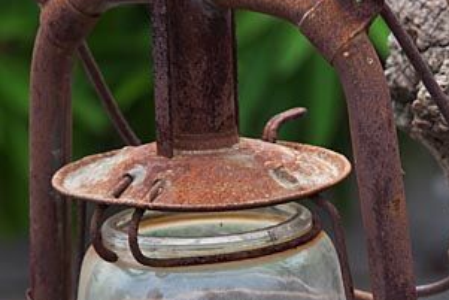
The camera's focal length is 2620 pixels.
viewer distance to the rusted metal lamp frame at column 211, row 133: 73 centimeters
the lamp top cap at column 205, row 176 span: 8 centimeters
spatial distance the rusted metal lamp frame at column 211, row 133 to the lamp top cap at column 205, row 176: 2 centimeters
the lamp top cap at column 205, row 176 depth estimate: 71 centimeters
